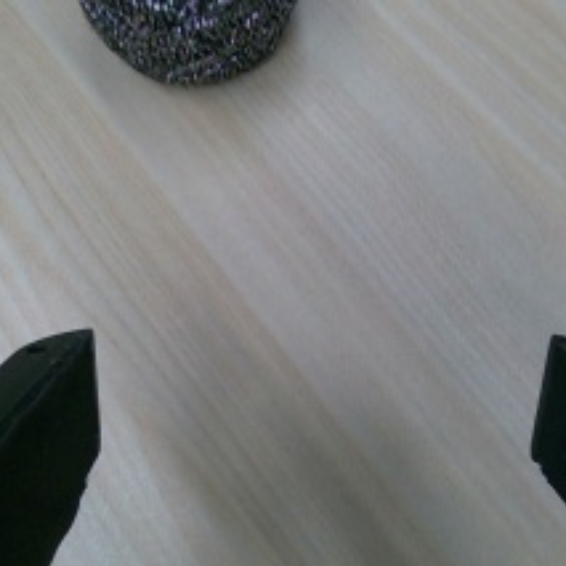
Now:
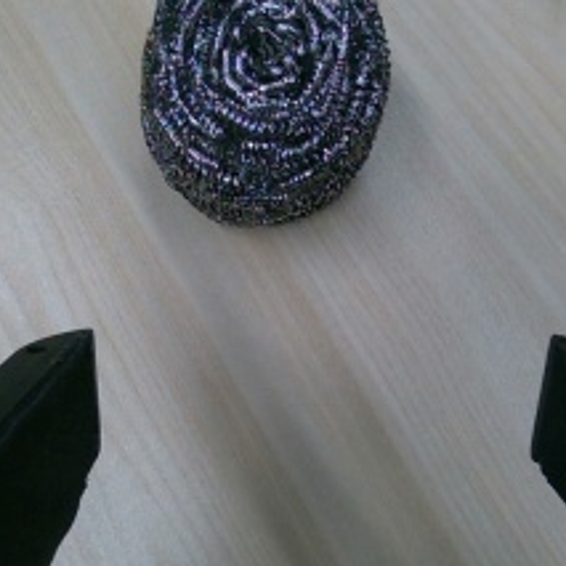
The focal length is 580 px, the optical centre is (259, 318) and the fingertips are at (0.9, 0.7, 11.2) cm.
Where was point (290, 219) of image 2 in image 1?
[235, 74]
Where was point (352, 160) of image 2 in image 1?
[287, 0]
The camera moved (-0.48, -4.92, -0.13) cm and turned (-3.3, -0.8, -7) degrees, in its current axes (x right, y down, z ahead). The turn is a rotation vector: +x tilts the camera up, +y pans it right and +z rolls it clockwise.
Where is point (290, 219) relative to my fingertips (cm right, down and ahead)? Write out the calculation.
In image 1: (235, 74)
Lens distortion: small
Without the rotation = (235, 74) rotated by (3.3, 0.8, 7) degrees = (275, 33)
Parallax in y = 33 − 219 = -186 px
Pixels from centre = 33 − 318 = -285 px
Depth = (focal length × move down − pixels from centre × move ahead) ÷ parallax = (580 × (-4.92) − (-285) × (-0.13)) ÷ (-186) = (-2853.6 − 37.05) ÷ (-186) = -2890.65 ÷ (-186) = 15.5 cm
Right of the camera = (x − centre x) × depth ÷ focal length = (290 − 259) × 15.5 ÷ 580 = 0.8 cm
Down from the camera = (y − centre y) × depth ÷ focal length = (219 − 318) × 15.5 ÷ 580 = -2.6 cm
Offset = (right, down, depth) − fingertips = (0.8, -2.6, 15.5) − (0.9, 0.7, 11.2) = (-0.1, -3.3, 4.3) cm
Would the fingertips close on that exact spot? no
